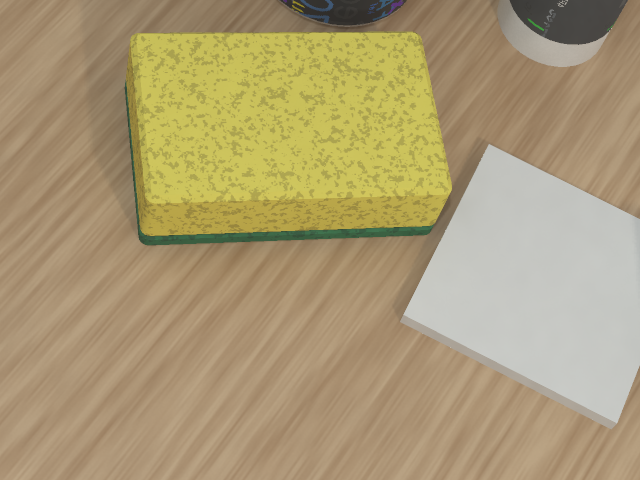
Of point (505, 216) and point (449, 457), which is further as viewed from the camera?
point (505, 216)

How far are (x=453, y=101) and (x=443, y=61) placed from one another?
0.062ft

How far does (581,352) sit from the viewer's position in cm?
52.4

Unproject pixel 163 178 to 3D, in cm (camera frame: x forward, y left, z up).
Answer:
(49.6, 5.2, 2.1)

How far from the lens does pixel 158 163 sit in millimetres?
498

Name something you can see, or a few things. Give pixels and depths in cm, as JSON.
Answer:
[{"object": "tile", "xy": [538, 287], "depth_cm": 53.3}]

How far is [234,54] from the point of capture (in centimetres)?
52.5

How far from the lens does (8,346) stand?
1.615ft

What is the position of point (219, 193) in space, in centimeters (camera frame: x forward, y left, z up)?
(49.7, 3.4, 1.6)

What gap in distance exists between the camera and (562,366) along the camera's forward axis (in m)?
0.52

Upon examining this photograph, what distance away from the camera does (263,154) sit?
508 millimetres

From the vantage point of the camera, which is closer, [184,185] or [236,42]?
[184,185]

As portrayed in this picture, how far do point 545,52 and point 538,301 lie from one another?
0.361 ft

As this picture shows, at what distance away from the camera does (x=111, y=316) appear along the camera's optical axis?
1.654 ft

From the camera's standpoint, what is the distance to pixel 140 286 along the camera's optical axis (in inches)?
20.13

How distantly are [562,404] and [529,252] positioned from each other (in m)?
0.06

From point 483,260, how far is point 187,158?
0.11 m
